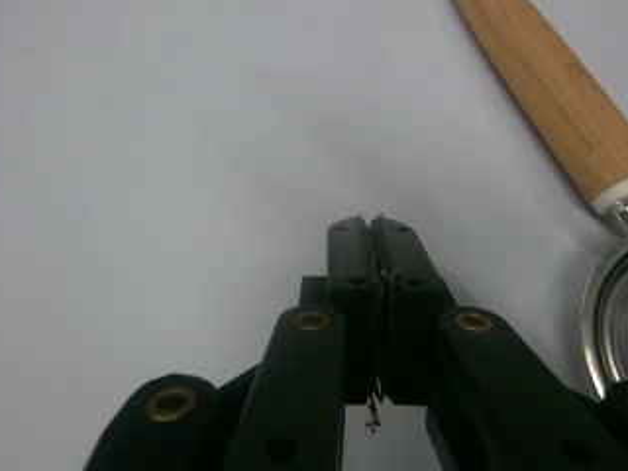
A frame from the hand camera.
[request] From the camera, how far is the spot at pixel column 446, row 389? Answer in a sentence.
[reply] The camera's distance to the spot at pixel column 446, row 389 comes out to 0.070 meters.
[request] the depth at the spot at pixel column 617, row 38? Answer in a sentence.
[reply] The spot at pixel column 617, row 38 has a depth from the camera of 0.156 meters.
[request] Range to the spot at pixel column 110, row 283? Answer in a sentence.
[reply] From the lens, the spot at pixel column 110, row 283 is about 0.133 meters away.
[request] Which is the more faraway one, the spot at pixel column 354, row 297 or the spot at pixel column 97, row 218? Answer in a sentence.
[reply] Depth comparison of the spot at pixel column 354, row 297 and the spot at pixel column 97, row 218: the farther is the spot at pixel column 97, row 218.
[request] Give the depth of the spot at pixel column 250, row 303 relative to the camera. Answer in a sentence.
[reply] In this image, the depth of the spot at pixel column 250, row 303 is roughly 0.127 meters.
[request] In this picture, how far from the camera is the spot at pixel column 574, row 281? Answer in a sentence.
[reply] The spot at pixel column 574, row 281 appears at a camera distance of 0.123 meters.
